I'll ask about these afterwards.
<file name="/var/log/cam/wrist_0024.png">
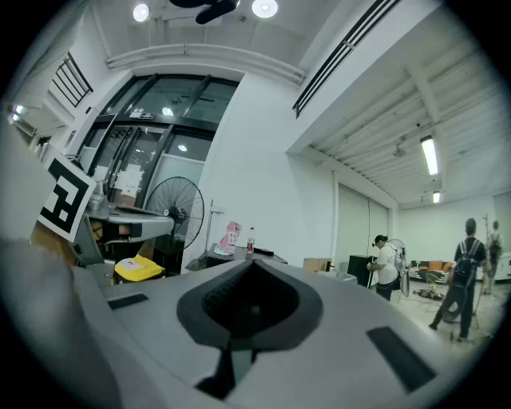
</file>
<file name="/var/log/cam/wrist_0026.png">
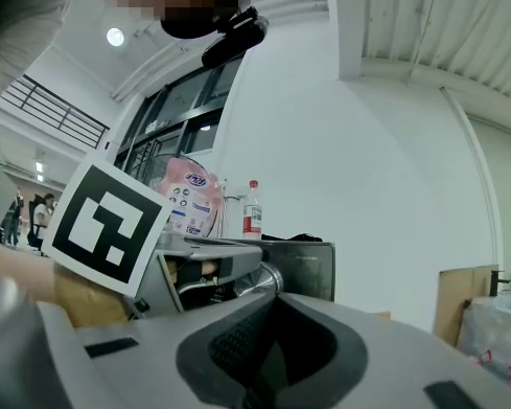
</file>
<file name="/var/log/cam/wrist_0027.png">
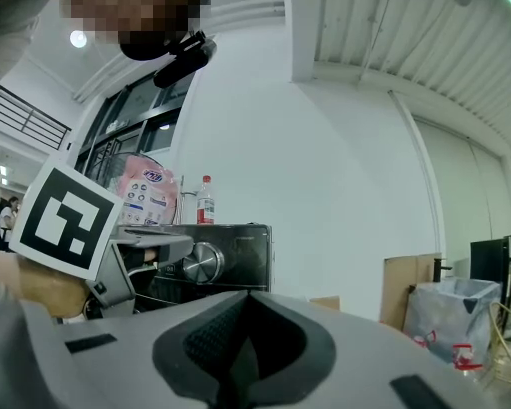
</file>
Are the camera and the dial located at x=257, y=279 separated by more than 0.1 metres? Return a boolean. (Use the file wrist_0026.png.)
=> true
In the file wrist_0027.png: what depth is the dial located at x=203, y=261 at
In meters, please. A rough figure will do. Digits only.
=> 0.2
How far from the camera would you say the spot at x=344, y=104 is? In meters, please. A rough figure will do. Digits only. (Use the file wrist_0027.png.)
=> 1.2
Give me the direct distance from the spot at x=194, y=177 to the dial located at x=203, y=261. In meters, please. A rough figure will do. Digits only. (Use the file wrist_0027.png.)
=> 1.1
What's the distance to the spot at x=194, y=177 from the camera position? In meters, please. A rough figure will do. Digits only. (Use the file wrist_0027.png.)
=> 1.2
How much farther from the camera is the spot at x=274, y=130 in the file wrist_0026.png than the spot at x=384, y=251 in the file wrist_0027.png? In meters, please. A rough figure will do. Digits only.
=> 0.4
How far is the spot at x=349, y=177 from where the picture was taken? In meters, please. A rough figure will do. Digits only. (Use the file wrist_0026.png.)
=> 0.9
